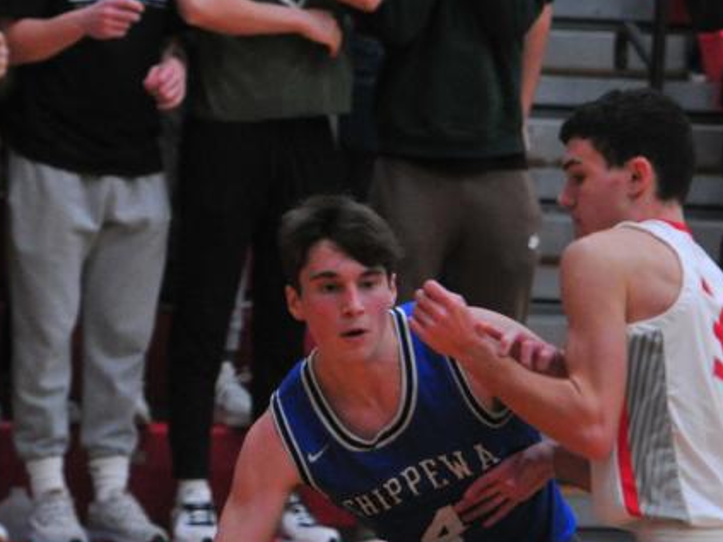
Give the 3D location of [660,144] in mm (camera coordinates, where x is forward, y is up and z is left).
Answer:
(9573, 231, -547)

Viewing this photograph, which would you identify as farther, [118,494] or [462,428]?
[118,494]

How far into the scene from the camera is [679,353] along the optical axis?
9285mm

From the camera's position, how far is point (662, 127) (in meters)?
9.58

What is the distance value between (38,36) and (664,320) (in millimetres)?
6096

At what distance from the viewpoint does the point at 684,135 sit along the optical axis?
380 inches

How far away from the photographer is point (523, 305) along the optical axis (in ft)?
52.5

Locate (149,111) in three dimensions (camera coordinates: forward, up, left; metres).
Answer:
(15.66, 0.47, 0.63)

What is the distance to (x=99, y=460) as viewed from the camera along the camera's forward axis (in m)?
15.8

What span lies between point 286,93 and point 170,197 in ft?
4.44

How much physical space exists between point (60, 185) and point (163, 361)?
279 cm

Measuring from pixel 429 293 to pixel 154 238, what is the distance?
658 cm

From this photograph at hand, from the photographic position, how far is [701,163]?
796 inches

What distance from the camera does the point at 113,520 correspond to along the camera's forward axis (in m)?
15.8

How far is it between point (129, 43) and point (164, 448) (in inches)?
74.8

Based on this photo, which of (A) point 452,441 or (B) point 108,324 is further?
(B) point 108,324

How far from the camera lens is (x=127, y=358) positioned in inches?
618

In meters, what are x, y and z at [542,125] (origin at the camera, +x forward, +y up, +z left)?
(19.70, 0.55, -0.68)

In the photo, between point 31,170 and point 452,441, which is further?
point 31,170

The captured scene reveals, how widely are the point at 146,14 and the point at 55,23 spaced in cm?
58

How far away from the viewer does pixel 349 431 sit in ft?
33.5
